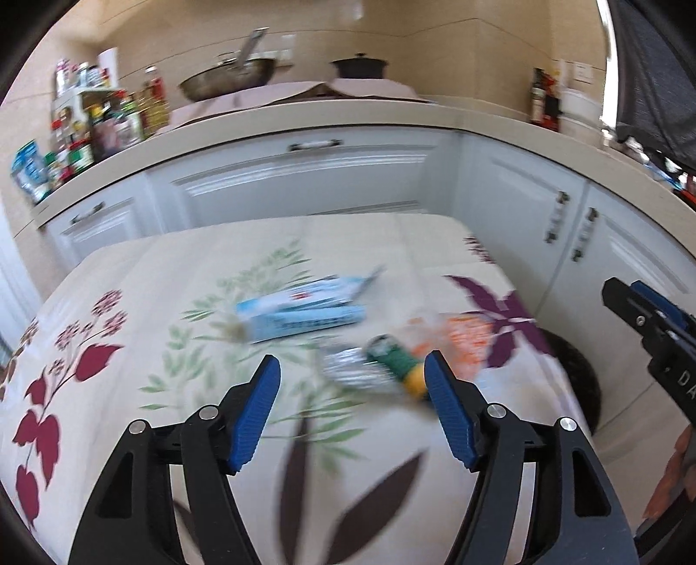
the crumpled foil wad @ (x=355, y=370) distance from lens ... 17 centimeters
the wok @ (x=226, y=78) depth (from camera) ... 48 centimeters
the small green-and-yellow bottle @ (x=398, y=363) depth value ... 17 centimeters
viewer distance to the blue-and-white carton @ (x=300, y=311) ... 21 centimeters
depth to the flowered cloth @ (x=131, y=283) ... 28 centimeters
viewer distance to the beige counter @ (x=348, y=115) ... 49 centimeters
lens-to-dark pot @ (x=359, y=65) distance ... 62 centimeters
